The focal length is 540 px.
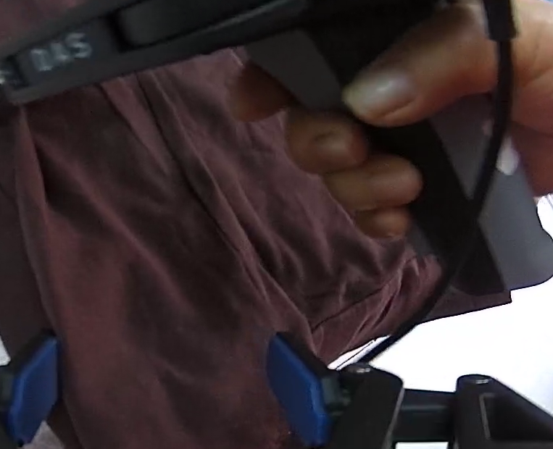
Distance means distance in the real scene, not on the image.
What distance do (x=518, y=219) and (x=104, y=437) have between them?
0.453 feet

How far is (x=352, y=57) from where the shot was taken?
12.6 cm

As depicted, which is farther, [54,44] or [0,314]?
[0,314]

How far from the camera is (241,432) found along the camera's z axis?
17.8 centimetres

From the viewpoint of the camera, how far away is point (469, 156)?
0.453 ft

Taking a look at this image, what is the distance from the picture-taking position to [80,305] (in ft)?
0.554

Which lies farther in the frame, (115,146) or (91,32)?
(115,146)

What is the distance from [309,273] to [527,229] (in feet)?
0.353

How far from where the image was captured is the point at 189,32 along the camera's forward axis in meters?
0.105

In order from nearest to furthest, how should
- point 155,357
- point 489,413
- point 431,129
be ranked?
1. point 489,413
2. point 431,129
3. point 155,357

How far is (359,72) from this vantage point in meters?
0.127

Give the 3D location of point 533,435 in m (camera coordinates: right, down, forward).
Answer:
(0.045, 0.035, 0.080)

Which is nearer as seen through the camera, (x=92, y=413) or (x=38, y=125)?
(x=92, y=413)

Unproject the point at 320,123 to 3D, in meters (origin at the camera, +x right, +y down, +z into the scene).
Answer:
(0.012, -0.026, 0.141)

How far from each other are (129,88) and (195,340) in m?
0.116

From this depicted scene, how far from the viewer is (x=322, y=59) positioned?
0.420 ft

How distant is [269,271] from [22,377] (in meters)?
0.139

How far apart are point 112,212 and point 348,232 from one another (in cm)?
11.6

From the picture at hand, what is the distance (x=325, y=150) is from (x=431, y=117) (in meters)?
0.029

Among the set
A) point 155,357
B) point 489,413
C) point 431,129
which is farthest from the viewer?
point 155,357

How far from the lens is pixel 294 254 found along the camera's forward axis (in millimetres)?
236

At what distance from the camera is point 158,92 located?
0.234m

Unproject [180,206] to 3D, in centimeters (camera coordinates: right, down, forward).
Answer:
(-3.8, -0.7, 21.2)
